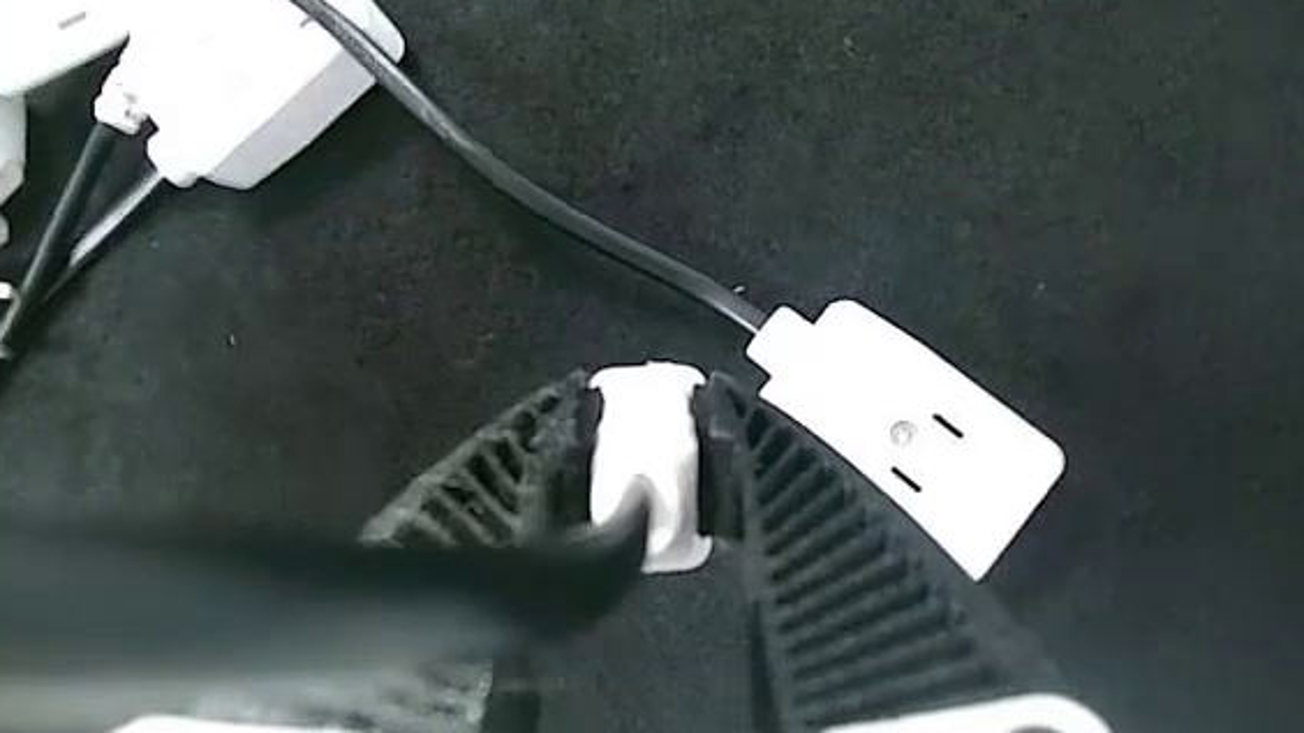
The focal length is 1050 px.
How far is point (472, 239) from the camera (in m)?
0.22
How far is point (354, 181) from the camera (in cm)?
22.7
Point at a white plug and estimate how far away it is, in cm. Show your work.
Location: (953, 456)
Endpoints: (780, 310), (1025, 521)
Span in pixels = sqrt((1025 - 780)^2 + (521 - 310)^2) = 323 px
Real span ≈ 5.6 cm
Depth = focal length * real span / span in pixels = 1050 * 5.6 / 323 = 18.2 cm
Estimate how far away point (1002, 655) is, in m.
0.09
